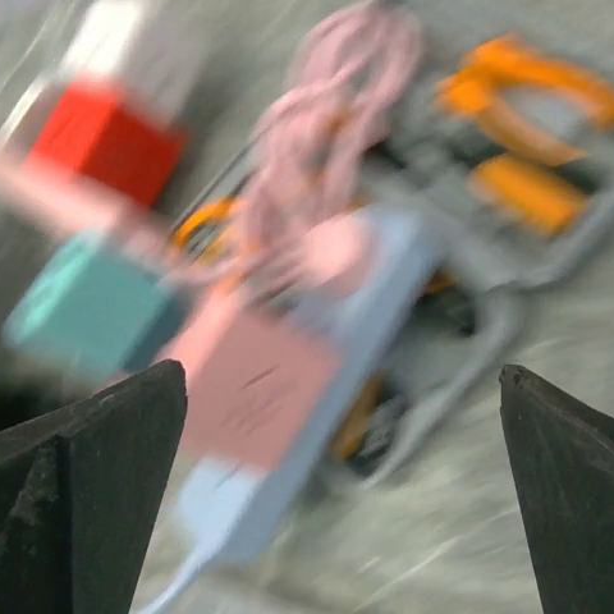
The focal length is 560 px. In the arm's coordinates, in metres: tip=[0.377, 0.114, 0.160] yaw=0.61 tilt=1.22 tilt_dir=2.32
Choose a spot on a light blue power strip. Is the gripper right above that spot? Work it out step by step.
Light blue power strip: at (237, 499)
Going straight down, the gripper lands at: (454, 430)
Offset right in the picture ≈ -0.085 m
Offset up in the picture ≈ -0.033 m
Picture right, in the arm's axes = (cos(yaw), sin(yaw)) = (cos(0.61), sin(0.61)) = (0.820, 0.573)
Picture up, in the arm's axes = (-sin(yaw), cos(yaw)) = (-0.573, 0.820)
Move = offset right * picture right + offset up * picture up = -0.085 * (0.820, 0.573) + (-0.033) * (-0.573, 0.820) = (-0.051, -0.076) m
Target = tip + move = (0.377, 0.114) + (-0.051, -0.076) = (0.326, 0.038) m
Distance to move = sqrt((-0.051)^2 + (-0.076)^2) = 0.092 m
Lined up (within 0.02 m)? 0.092 >= 0.02, so no
